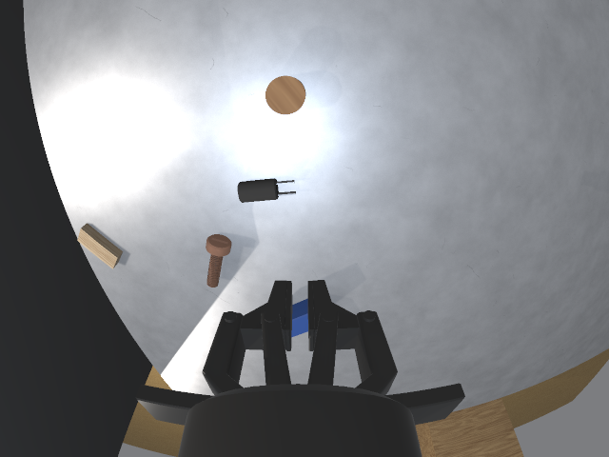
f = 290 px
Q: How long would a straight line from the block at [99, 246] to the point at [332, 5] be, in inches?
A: 16 in
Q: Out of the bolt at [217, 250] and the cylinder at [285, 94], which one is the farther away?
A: The bolt
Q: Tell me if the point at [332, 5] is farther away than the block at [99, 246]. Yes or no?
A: No
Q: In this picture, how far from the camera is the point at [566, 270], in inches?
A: 15 in
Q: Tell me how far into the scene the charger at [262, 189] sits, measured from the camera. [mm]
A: 293 mm
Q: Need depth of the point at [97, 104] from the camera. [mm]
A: 259 mm
